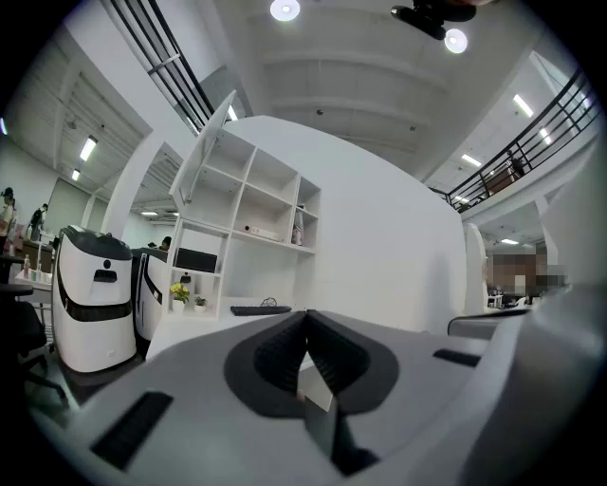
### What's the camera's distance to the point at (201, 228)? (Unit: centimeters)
69.1 cm

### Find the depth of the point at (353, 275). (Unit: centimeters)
135.9 cm

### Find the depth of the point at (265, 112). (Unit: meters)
3.168 m

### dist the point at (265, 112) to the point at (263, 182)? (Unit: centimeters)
383.1 cm

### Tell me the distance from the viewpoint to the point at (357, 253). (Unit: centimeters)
141.0 cm

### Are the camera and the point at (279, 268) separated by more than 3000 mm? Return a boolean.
false

